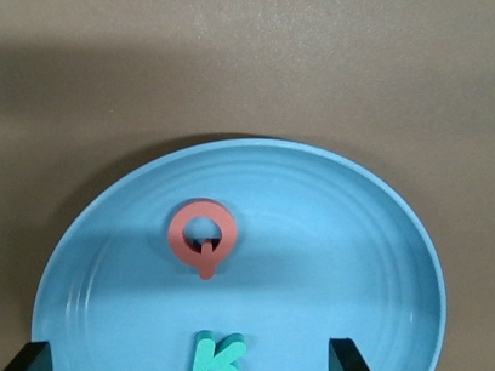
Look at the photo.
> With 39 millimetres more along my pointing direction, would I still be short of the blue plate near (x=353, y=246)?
yes
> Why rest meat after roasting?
Resting lets the juices settle so the meat stays moist when cut.
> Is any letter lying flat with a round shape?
Yes, a reddish Q.
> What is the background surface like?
It is a smooth, slightly shiny brownish-tan surface.
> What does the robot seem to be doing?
It seems to be picking up or placing toy letters on a plate.
